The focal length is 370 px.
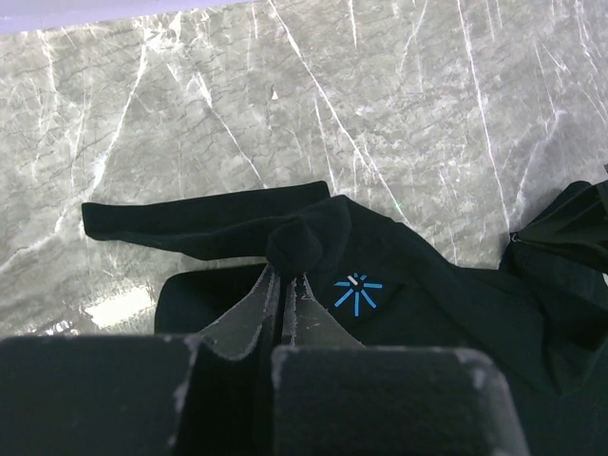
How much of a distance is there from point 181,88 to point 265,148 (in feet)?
0.28

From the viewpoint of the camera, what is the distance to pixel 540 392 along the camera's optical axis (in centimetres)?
35.1

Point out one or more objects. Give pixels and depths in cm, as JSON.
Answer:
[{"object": "t-shirt", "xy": [456, 304], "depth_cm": 33.4}, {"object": "starburst", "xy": [358, 292], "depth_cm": 32.1}]

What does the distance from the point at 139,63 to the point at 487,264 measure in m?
0.38

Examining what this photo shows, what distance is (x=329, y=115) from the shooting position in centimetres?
34.8

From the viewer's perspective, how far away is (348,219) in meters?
0.31

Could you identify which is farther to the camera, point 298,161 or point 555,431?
point 555,431

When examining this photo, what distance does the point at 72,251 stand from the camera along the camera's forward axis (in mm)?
262

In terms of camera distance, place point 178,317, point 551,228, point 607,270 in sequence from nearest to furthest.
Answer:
point 178,317 < point 607,270 < point 551,228

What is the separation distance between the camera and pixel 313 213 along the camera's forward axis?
11.95 inches

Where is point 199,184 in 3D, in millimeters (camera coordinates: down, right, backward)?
(-37, -83, -299)

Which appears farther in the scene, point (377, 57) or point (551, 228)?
point (377, 57)

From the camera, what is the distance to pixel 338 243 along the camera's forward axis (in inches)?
11.79

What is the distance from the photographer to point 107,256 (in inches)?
10.60

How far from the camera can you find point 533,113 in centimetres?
44.1

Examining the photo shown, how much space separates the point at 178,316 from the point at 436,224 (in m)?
0.25

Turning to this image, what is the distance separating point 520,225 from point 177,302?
0.36 meters

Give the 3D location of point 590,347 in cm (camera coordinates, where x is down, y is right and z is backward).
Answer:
(11.1, 27.3, -34.9)
